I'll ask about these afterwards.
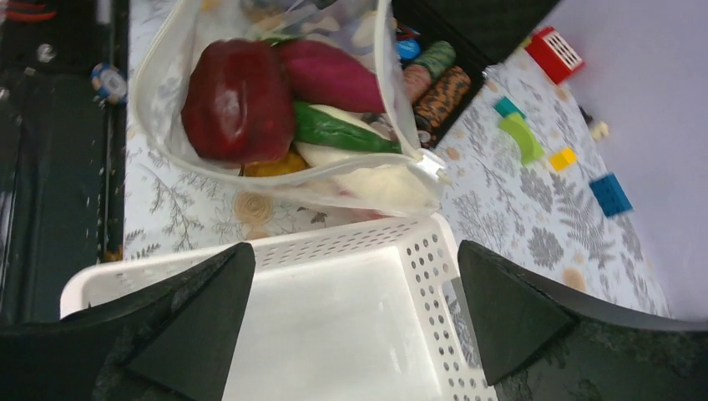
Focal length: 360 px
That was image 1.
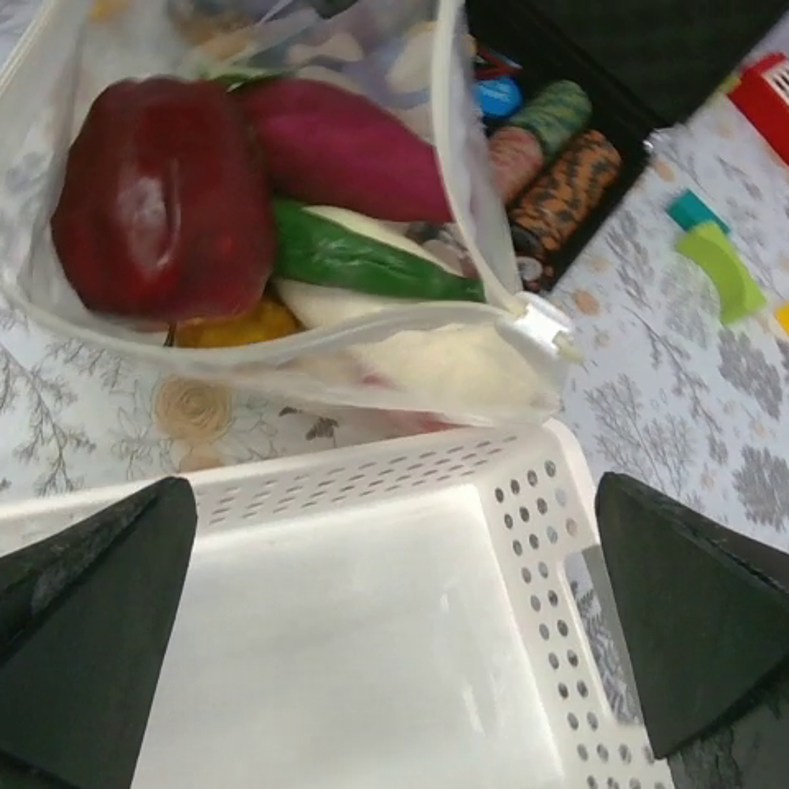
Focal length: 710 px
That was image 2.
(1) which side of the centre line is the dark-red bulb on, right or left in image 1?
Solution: left
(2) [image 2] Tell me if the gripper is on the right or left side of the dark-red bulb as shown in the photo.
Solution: right
